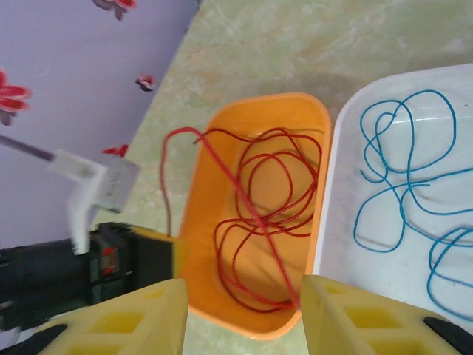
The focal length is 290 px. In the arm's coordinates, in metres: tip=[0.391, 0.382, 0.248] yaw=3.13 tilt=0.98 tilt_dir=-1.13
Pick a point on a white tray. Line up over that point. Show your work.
White tray: pixel (396, 275)
Going straight down, the gripper lands at: (376, 295)
Error right in the image: about 0.021 m
Error up in the image: about 0.016 m
Image right, in the arm's axes = (cos(yaw), sin(yaw)) = (cos(3.13), sin(3.13)) = (-1.000, 0.012)
Image up, in the arm's axes = (-sin(yaw), cos(yaw)) = (-0.012, -1.000)
Move = error right * image right + error up * image up = 0.021 * (-1.000, 0.012) + 0.016 * (-0.012, -1.000) = (-0.021, -0.016) m
New position = tip + move = (0.391, 0.382) + (-0.021, -0.016) = (0.370, 0.366) m
Distance to move = sqrt((-0.021)^2 + (-0.016)^2) = 0.026 m
Lined up before the move (within 0.02 m)? 0.026 >= 0.02, so no
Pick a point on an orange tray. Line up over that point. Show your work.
Orange tray: pixel (298, 112)
Going straight down, the gripper lands at: (376, 295)
Error right in the image: about -0.038 m
Error up in the image: about 0.192 m
Image right, in the arm's axes = (cos(yaw), sin(yaw)) = (cos(3.13), sin(3.13)) = (-1.000, 0.012)
Image up, in the arm's axes = (-sin(yaw), cos(yaw)) = (-0.012, -1.000)
Move = error right * image right + error up * image up = -0.038 * (-1.000, 0.012) + 0.192 * (-0.012, -1.000) = (0.036, -0.192) m
New position = tip + move = (0.391, 0.382) + (0.036, -0.192) = (0.427, 0.190) m
Distance to move = sqrt(0.036^2 + (-0.192)^2) = 0.195 m
Lined up before the move (within 0.02 m)? 0.195 >= 0.02, so no
